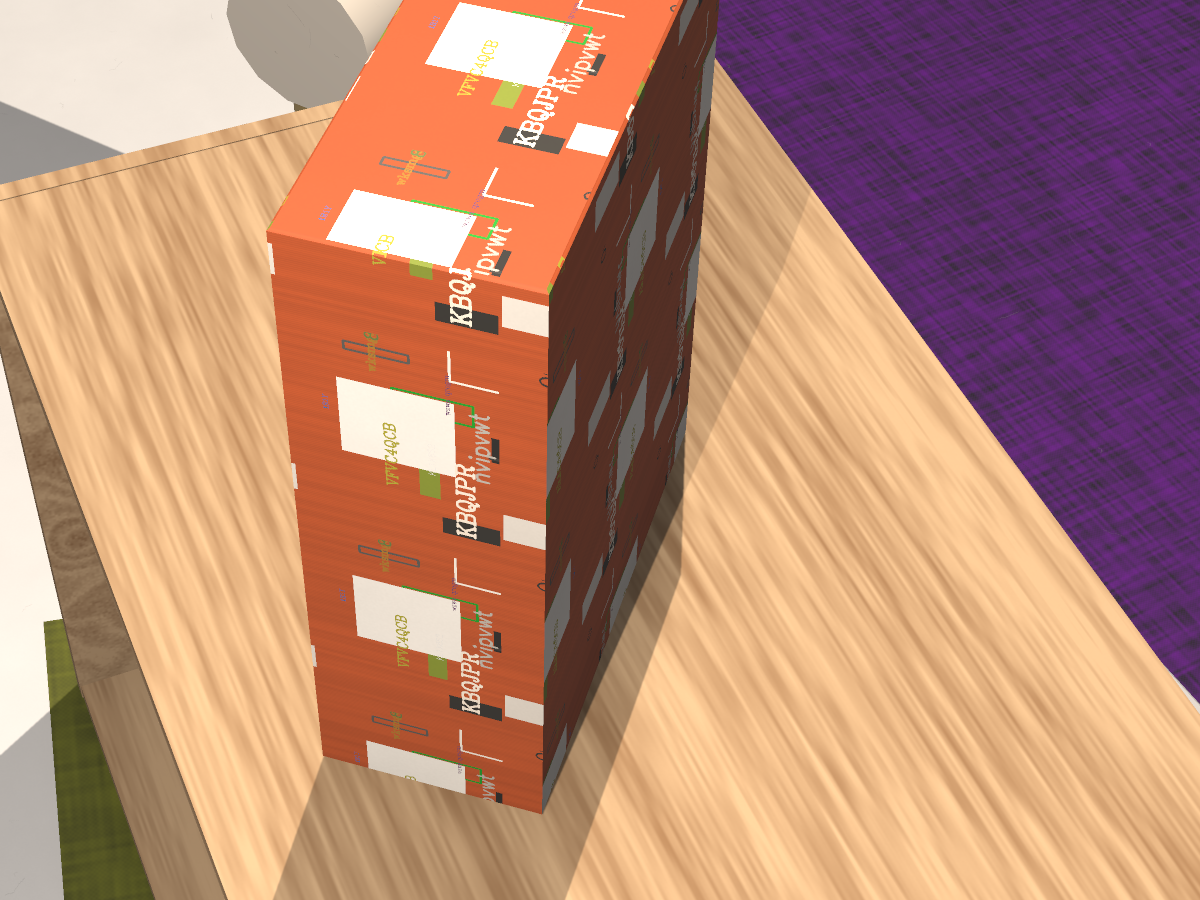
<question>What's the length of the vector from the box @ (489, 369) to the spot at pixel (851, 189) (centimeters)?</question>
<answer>178.8</answer>
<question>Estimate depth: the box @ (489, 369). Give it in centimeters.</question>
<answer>53.0</answer>
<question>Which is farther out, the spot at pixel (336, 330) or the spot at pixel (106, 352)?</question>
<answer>spot at pixel (106, 352)</answer>
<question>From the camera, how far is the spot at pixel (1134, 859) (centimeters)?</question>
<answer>65.3</answer>
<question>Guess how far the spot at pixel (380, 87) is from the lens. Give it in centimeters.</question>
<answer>55.2</answer>
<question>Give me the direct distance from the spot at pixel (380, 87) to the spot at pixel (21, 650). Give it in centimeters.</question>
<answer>57.6</answer>
